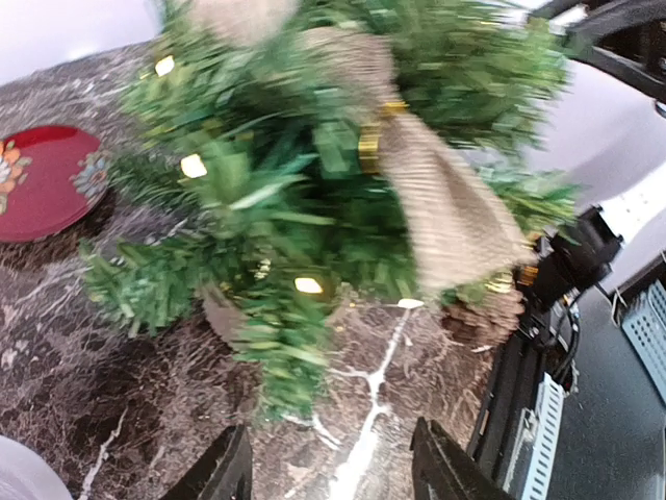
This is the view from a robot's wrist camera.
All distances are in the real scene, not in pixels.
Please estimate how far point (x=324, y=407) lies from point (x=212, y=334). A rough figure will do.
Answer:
4in
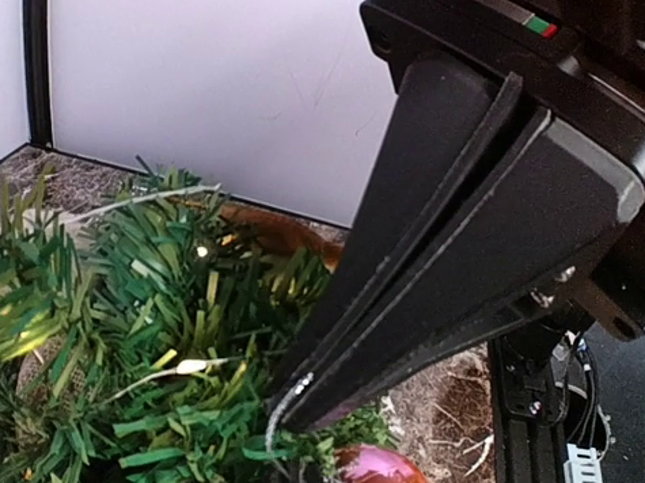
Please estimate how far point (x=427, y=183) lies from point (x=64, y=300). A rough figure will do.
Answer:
3in
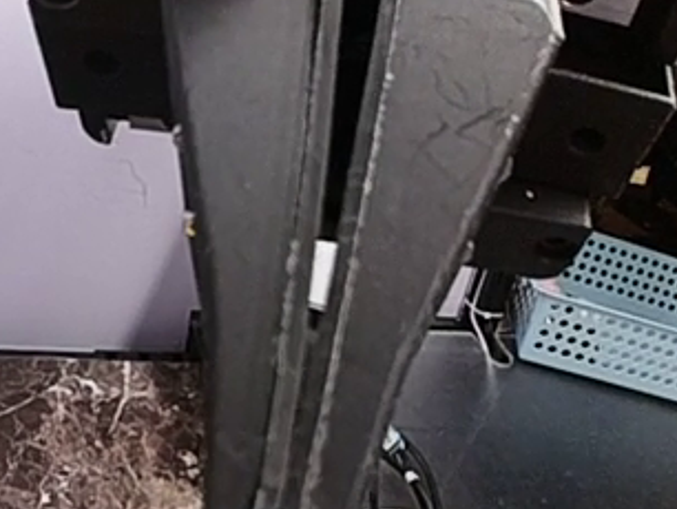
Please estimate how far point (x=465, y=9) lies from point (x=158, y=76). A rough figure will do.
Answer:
2in
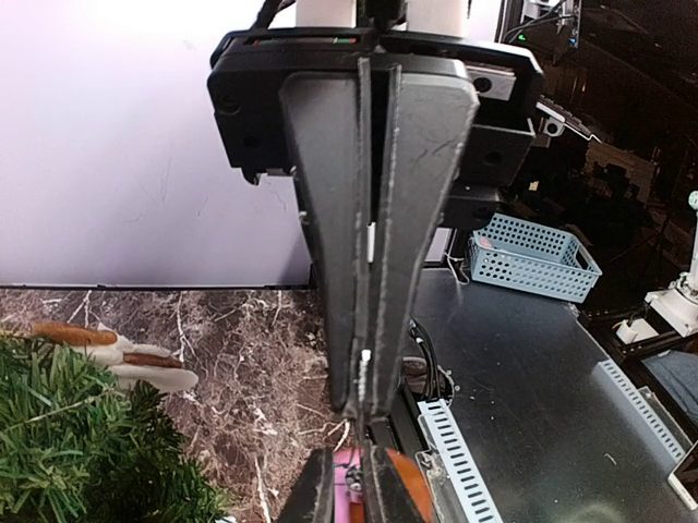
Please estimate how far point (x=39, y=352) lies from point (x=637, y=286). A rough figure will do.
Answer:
133in
